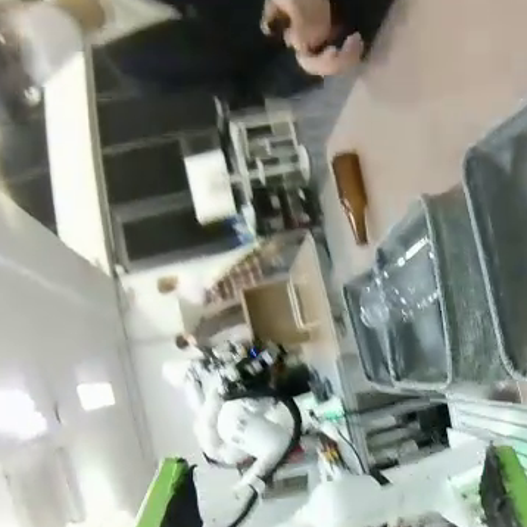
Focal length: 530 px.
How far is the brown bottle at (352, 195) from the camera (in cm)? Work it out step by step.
True span ≈ 19.1 cm
Edges: (343, 154), (363, 244)
Span in pixels = √((363 - 343)² + (244 - 154)²) = 92 px
Depth = focal length · true span / span in pixels = 530 · 19.1 / 92 = 110.0 cm
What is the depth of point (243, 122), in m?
5.328
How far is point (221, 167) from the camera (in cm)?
544.8
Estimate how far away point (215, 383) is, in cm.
120.6
